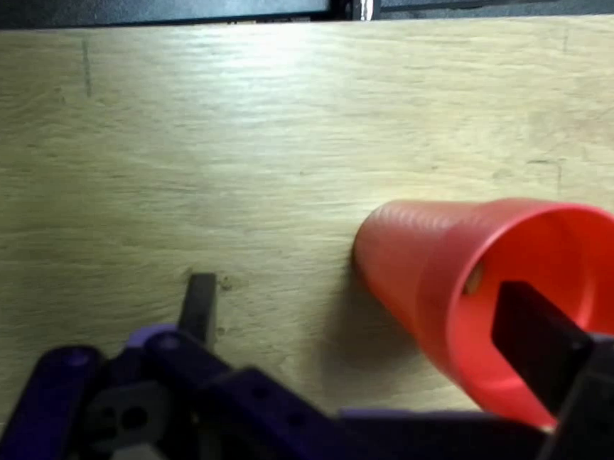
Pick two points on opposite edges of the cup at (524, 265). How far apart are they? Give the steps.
Real size: about 7.1 cm
Endpoints: (424, 352), (593, 206)
Apparent size = sqrt((593 - 424)^2 + (352 - 206)^2) = 223 px
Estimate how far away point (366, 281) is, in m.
0.270
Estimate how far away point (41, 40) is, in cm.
22.8
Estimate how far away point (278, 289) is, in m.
0.266
